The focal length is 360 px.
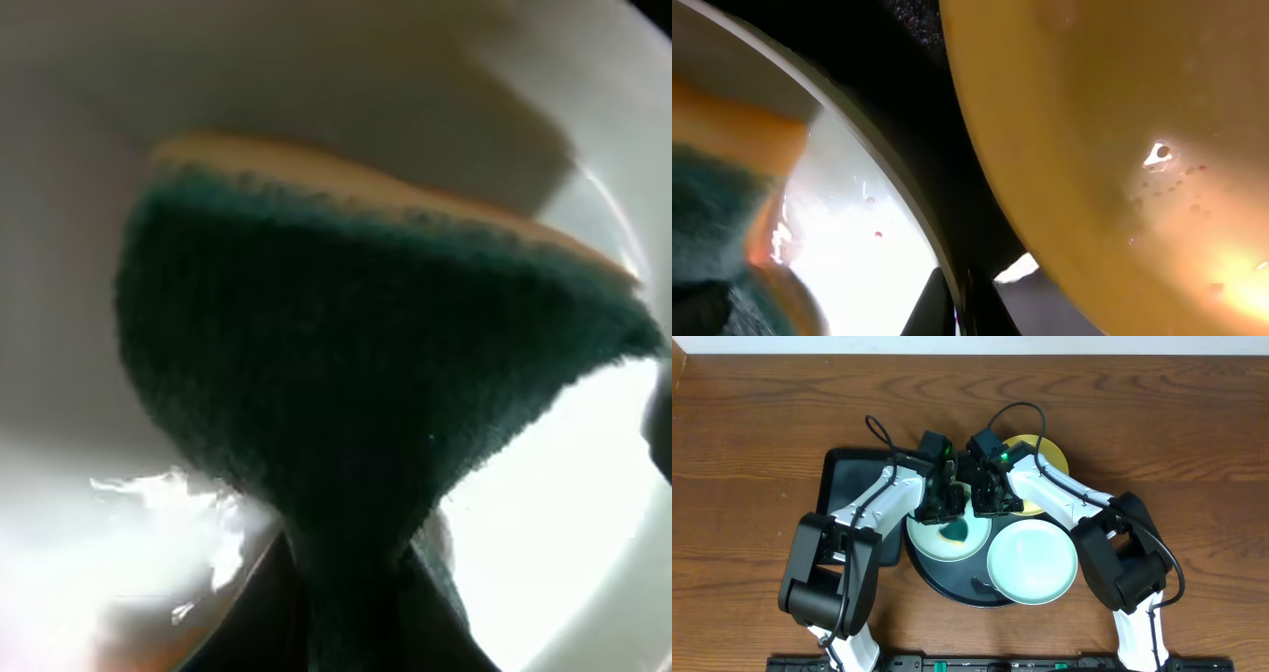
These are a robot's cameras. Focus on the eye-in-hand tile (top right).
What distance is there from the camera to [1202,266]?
0.09 metres

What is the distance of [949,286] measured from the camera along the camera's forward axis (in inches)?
3.24

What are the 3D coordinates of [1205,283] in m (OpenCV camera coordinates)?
(0.055, 0.027, 0.087)

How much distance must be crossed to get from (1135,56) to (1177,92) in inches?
0.44

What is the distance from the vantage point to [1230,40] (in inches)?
2.63

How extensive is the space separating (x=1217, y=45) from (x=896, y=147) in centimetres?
6.8

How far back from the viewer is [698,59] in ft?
0.27

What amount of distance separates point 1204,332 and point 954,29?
87 mm

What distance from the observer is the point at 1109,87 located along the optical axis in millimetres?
72

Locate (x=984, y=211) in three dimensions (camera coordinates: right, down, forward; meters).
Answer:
(0.003, 0.011, 0.092)

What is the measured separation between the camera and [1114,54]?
0.07 metres

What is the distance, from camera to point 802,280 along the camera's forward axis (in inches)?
4.23

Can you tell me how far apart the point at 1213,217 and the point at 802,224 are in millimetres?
102

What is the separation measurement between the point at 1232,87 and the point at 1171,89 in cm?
1.1

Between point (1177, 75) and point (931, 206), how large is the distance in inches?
2.38

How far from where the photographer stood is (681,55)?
83 millimetres

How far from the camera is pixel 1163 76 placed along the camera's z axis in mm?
71

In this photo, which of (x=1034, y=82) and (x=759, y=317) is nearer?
(x=1034, y=82)

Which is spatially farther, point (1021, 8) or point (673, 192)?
point (673, 192)

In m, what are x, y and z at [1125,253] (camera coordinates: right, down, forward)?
(0.035, 0.019, 0.083)
